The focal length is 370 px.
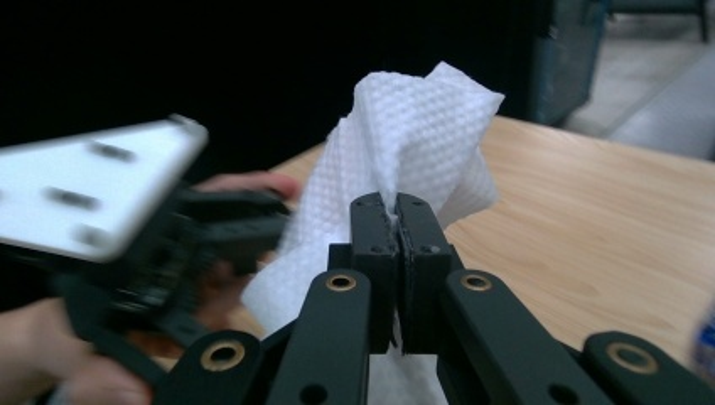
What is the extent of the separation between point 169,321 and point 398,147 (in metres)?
0.12

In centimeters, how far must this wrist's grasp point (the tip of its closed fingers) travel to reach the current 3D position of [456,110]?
4.4

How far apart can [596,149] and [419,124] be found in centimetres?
44.2

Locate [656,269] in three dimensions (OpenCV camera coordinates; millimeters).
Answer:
(247, 55, 298)

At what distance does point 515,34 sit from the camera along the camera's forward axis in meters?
1.27

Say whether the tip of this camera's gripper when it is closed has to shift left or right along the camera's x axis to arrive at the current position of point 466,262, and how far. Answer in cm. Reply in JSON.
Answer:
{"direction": "right", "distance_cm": 9.3}

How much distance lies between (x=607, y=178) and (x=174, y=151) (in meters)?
0.44

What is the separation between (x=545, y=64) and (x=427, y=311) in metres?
1.56

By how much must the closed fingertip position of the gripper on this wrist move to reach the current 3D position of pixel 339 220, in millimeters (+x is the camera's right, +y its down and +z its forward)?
(-14, -1, 5)

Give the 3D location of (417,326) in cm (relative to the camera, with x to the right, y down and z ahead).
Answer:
(1.3, 2.6, 7.8)

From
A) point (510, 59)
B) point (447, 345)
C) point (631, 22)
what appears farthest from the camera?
point (631, 22)

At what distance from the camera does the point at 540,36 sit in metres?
1.28

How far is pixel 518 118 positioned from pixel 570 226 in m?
1.20

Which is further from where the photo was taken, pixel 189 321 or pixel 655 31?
pixel 655 31

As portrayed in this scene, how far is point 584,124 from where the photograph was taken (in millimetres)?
1760

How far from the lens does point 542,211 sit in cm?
37.7

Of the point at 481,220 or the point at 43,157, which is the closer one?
the point at 43,157

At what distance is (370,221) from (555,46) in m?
1.64

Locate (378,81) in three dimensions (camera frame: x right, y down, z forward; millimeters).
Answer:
(7, -38, 116)

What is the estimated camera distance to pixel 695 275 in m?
0.29

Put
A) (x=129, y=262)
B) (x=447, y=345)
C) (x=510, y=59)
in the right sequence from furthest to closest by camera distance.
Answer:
(x=510, y=59) → (x=129, y=262) → (x=447, y=345)

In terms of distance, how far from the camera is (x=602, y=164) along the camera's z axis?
16.72 inches

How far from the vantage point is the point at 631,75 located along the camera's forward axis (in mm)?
2127

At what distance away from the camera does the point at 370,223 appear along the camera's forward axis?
87mm

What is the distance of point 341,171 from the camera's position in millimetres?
123

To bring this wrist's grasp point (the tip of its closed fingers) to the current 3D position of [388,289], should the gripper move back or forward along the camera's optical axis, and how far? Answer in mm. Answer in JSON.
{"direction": "back", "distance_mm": 35}

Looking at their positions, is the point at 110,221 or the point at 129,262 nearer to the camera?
the point at 110,221
